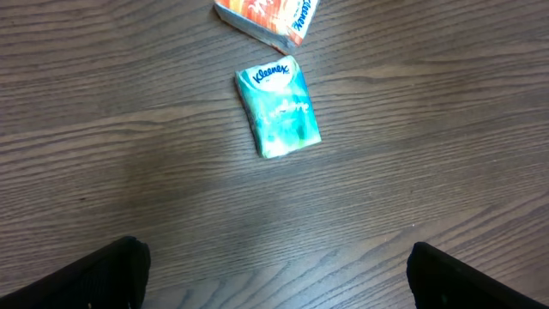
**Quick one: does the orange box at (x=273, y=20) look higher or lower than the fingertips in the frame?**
higher

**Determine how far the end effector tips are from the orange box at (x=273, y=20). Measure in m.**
0.184

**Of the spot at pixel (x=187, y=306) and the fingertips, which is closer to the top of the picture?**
the fingertips

